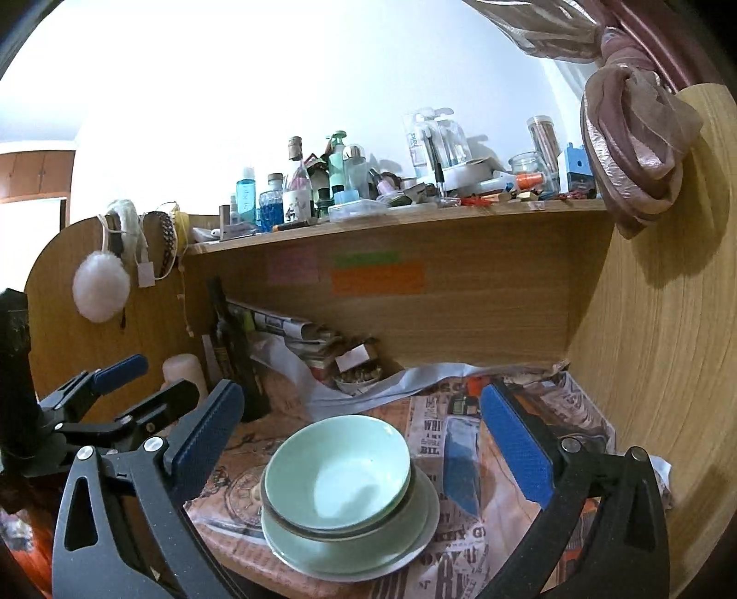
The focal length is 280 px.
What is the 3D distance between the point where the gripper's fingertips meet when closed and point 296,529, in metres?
0.18

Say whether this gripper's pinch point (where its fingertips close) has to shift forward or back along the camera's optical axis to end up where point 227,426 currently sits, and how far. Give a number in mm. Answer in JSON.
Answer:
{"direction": "back", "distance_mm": 42}

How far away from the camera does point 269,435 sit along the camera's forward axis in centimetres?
43.5

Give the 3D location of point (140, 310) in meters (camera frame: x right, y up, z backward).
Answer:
(-0.406, -0.018, -0.409)

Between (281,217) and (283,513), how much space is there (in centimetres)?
42.7

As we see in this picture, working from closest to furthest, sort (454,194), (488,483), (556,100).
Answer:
(488,483) < (454,194) < (556,100)

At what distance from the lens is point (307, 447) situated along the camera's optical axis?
0.29 meters

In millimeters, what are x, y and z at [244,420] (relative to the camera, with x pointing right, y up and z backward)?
(-228, -235, -489)

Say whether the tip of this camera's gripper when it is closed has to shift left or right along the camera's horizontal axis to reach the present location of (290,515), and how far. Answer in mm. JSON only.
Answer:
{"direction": "left", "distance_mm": 66}

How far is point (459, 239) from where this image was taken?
0.53 metres

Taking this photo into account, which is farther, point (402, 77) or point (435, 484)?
point (402, 77)

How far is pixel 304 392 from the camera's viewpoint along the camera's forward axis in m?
0.53

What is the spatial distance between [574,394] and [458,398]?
0.24 meters

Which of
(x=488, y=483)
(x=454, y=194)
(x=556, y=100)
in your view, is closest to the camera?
(x=488, y=483)

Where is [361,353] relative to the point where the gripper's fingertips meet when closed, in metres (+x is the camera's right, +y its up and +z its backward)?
(0.002, -0.069, -0.437)

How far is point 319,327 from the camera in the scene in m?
0.64

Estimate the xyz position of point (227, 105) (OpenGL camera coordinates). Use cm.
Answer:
(-40.0, 59.1, -63.5)

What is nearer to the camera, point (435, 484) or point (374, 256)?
point (435, 484)

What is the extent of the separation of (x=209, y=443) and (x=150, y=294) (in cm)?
50.3

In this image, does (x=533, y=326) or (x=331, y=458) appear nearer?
(x=331, y=458)

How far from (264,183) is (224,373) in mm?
465

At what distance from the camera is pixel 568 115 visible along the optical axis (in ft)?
1.22

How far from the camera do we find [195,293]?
1.764 ft

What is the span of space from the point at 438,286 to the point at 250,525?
1.722 feet

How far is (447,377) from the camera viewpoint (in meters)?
0.58

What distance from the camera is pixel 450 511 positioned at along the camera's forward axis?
0.24 metres

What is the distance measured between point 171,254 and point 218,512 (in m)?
0.44
